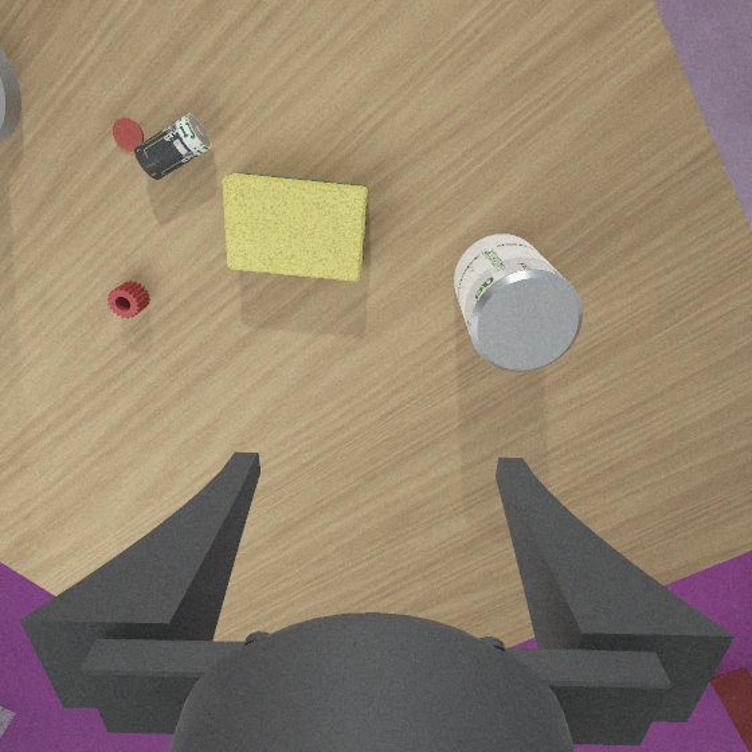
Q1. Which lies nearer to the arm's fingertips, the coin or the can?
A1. the can

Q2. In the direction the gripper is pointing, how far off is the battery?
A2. 0.277 m

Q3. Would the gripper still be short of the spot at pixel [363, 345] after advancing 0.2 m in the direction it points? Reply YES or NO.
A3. YES

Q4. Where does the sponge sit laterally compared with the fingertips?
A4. left: 0.067 m

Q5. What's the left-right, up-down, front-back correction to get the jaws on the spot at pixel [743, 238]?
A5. right: 0.295 m, up: 0.003 m and forward: 0.296 m

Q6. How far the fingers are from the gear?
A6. 0.379 m

